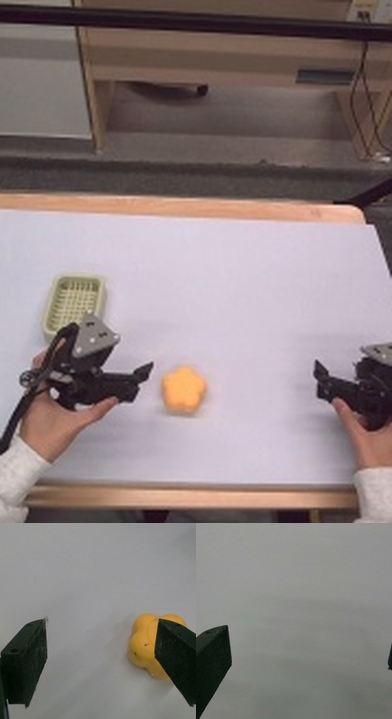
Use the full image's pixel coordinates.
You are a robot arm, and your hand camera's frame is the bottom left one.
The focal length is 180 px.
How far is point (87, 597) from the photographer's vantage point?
0.23 m

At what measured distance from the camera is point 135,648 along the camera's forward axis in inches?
6.43

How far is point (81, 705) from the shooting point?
0.16 m

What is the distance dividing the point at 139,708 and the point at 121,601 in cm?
12.7

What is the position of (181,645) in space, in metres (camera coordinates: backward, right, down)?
(-0.083, 0.037, 0.011)

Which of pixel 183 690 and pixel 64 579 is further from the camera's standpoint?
pixel 64 579

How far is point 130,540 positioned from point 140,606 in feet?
0.49

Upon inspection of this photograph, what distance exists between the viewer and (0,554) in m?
0.27

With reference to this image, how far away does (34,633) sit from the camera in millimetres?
83

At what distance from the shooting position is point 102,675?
177mm

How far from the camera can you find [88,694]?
0.17 metres

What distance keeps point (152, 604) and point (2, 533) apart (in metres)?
0.29

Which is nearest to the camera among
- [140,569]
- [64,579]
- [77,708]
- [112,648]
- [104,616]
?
[77,708]

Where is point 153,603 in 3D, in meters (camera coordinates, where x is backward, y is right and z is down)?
(-0.235, 0.070, -0.023)

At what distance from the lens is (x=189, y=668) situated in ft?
0.26

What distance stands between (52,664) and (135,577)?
16.9 centimetres

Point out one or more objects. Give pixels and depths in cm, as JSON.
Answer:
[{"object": "orange toy", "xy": [144, 645], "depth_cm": 16.1}]

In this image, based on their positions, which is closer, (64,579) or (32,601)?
(32,601)
